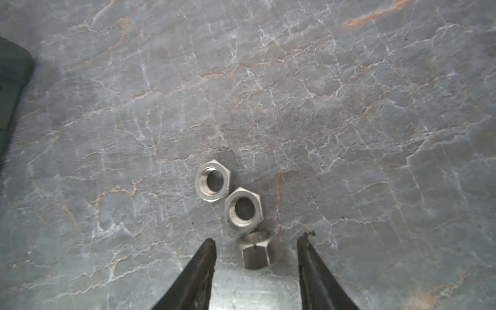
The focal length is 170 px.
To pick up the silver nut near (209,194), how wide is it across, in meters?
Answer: About 0.025 m.
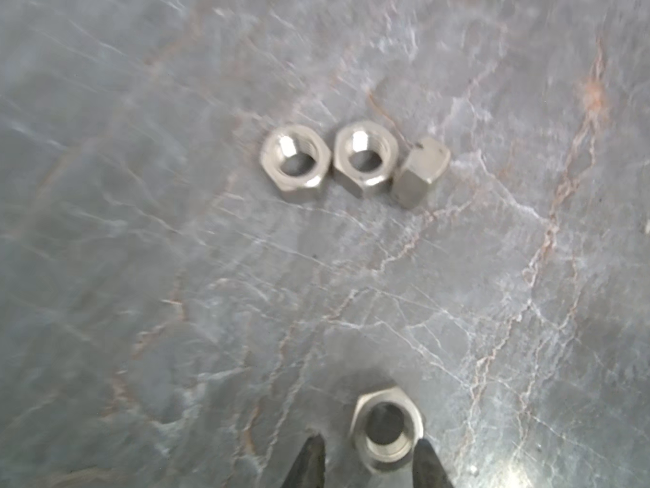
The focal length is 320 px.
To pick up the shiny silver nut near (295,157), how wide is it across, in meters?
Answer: About 0.023 m.
